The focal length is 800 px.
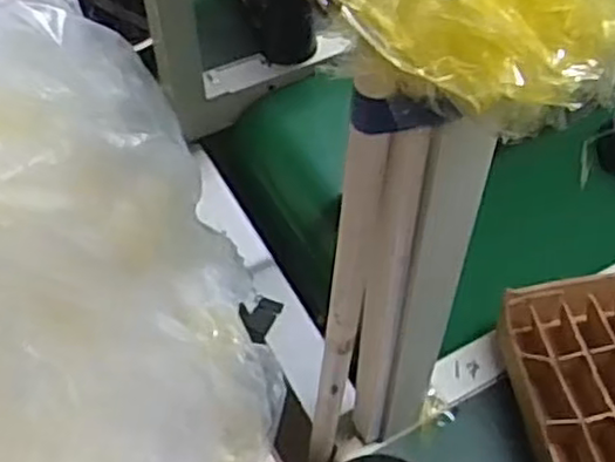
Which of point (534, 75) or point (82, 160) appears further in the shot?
point (82, 160)

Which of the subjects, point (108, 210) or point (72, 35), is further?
point (72, 35)

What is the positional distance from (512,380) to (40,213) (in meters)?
0.45

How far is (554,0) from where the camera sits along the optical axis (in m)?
0.27

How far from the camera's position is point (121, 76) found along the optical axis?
0.78 m

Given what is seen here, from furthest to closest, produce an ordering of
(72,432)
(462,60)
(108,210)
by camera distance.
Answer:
(108,210), (72,432), (462,60)

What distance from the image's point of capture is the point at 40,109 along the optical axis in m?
0.75

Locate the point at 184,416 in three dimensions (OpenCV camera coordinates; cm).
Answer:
(-9.1, 13.7, 61.4)

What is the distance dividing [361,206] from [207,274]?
1.014 ft

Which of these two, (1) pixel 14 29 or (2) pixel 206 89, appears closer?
(1) pixel 14 29

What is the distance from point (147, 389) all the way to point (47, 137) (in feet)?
0.89

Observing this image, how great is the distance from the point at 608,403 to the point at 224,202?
46.2 centimetres

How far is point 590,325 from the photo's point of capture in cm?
72.2

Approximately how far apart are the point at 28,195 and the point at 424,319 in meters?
0.38

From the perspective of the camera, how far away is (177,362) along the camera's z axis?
2.004ft

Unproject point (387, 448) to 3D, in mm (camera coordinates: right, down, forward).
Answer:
(69, 185, 699)

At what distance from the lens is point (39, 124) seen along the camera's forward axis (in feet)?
2.45

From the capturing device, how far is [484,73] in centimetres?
28.4

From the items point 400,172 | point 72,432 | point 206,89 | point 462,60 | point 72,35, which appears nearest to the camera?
point 462,60

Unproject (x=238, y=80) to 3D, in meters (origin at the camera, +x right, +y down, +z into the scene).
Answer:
(-0.083, -0.182, 0.960)

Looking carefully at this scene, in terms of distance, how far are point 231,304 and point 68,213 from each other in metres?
0.17

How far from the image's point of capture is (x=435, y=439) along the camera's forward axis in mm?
703

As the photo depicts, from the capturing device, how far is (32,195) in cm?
72.0
